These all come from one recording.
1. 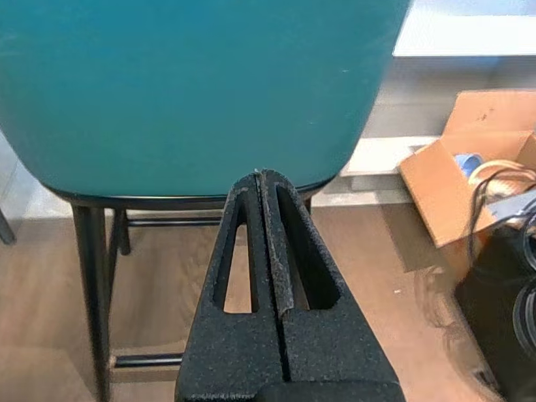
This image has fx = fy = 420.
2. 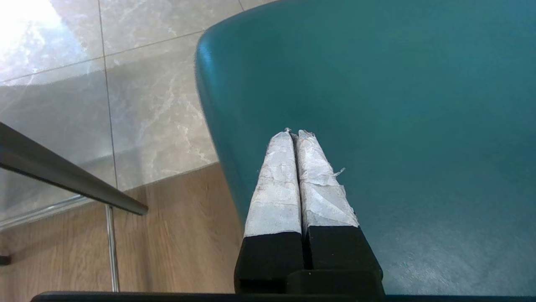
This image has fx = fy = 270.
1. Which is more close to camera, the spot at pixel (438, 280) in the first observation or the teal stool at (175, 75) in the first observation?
The teal stool at (175, 75) in the first observation
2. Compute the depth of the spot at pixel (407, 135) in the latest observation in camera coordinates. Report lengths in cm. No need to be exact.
24 cm
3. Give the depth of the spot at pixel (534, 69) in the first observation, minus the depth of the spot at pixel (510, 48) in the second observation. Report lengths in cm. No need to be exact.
97 cm
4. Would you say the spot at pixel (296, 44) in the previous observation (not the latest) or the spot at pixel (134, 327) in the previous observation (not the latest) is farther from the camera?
The spot at pixel (134, 327) in the previous observation (not the latest)
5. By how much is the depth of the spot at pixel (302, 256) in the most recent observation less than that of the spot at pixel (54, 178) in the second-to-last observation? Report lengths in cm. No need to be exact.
32 cm
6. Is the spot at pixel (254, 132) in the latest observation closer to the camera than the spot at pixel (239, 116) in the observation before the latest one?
Yes
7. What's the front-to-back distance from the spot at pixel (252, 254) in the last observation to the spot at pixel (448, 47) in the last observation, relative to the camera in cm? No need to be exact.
20 cm
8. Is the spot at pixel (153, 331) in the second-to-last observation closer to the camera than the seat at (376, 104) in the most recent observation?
No
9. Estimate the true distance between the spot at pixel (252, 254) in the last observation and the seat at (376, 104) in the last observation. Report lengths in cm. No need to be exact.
22 cm
